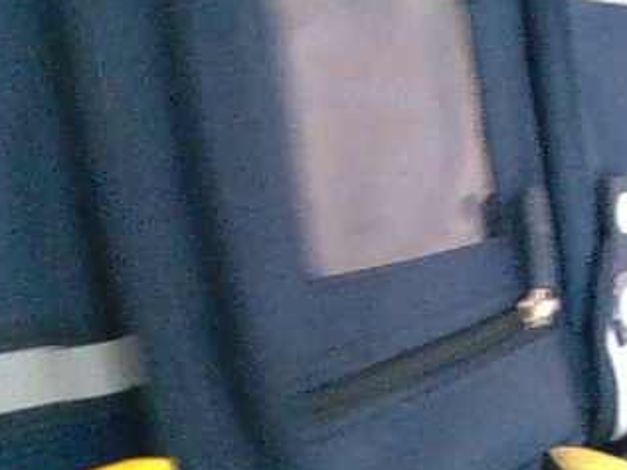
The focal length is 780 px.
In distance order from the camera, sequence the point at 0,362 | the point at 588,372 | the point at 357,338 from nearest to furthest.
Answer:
the point at 0,362
the point at 357,338
the point at 588,372

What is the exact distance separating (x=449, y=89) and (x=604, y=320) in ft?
0.301

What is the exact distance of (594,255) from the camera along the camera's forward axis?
25.5 cm

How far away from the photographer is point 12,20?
158 millimetres

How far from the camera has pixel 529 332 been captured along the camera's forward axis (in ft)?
0.766

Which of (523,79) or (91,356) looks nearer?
(91,356)

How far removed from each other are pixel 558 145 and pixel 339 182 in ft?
0.271

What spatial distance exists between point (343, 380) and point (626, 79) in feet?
0.544

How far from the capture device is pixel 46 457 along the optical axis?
0.155 m

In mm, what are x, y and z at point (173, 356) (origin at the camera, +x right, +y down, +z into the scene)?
(-29, 25, 165)

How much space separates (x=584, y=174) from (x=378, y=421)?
0.116m

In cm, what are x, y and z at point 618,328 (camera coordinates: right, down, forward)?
(10.2, 3.1, 25.6)

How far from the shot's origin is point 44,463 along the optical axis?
0.155m

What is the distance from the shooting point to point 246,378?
6.74 inches

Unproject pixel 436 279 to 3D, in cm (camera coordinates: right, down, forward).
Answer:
(3.4, 1.2, 21.5)

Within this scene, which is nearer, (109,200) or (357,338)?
(109,200)

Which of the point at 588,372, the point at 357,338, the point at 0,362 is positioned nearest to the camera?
the point at 0,362

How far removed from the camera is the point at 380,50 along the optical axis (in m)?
0.215

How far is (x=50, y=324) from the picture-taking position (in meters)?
0.156

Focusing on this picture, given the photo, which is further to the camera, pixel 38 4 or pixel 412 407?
pixel 412 407

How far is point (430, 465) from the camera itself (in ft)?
0.640

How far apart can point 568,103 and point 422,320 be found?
0.090 meters
